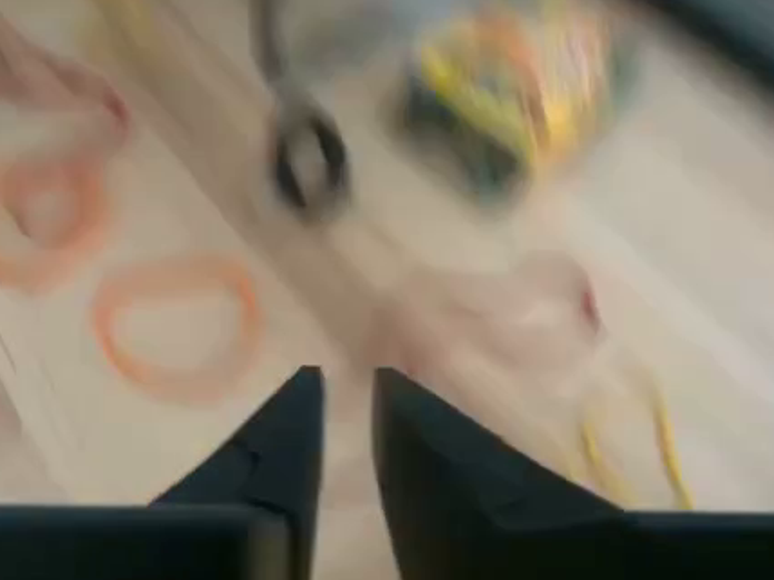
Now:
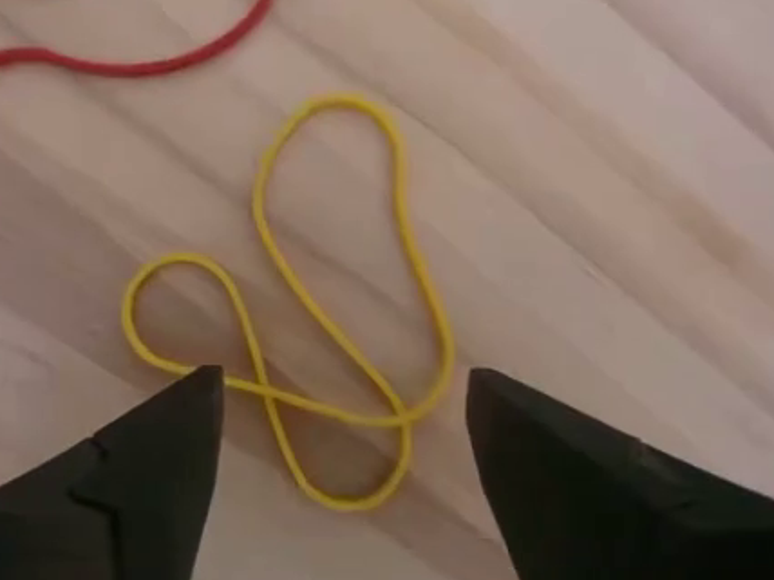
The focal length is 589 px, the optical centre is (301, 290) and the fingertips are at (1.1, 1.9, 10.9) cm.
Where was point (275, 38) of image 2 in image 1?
[610, 344]
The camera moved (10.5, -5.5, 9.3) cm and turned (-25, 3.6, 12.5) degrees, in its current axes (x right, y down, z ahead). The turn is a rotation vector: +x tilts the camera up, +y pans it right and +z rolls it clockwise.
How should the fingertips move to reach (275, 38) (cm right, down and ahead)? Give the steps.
In image 1: (610, 344)
Lens distortion: small
Without the rotation = (610, 344) rotated by (25, -3.6, -12.5) degrees = (563, 12)
Disparity in x = 563 − 275 = 288 px
Pixels from centre = 563 − 301 = 262 px
Depth = (focal length × move right − pixels from centre × move ahead) ÷ disparity = (589 × 10.5 − 262 × 9.3) ÷ 288 = (6184.5 − 2436.6) ÷ 288 = 3747.9 ÷ 288 = 13.0 cm
Right of the camera = (x − centre x) × depth ÷ focal length = (275 − 301) × 13.0 ÷ 589 = -0.6 cm
Down from the camera = (y − centre y) × depth ÷ focal length = (38 − 290) × 13.0 ÷ 589 = -5.6 cm
Offset = (right, down, depth) − fingertips = (-0.6, -5.6, 13.0) − (1.1, 1.9, 10.9) = (-1.7, -7.5, 2.1) cm
Would closing now pinch that exact spot? no
